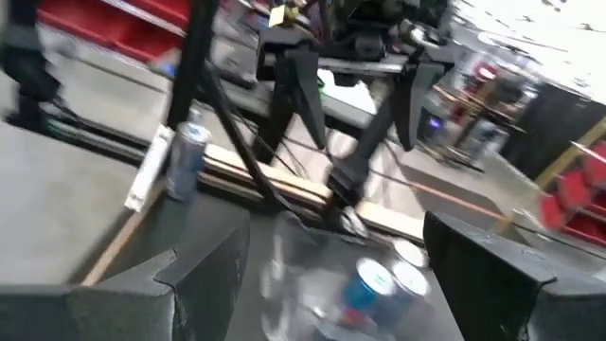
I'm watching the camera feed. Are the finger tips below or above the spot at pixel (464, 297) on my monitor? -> Above
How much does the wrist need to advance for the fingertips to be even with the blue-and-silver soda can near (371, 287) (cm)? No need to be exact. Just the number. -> 22
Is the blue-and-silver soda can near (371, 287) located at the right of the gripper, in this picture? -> Yes
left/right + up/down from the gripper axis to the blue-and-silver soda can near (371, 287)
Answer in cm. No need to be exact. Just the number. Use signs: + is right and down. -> 7, 22
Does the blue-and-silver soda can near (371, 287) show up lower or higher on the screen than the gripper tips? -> Lower
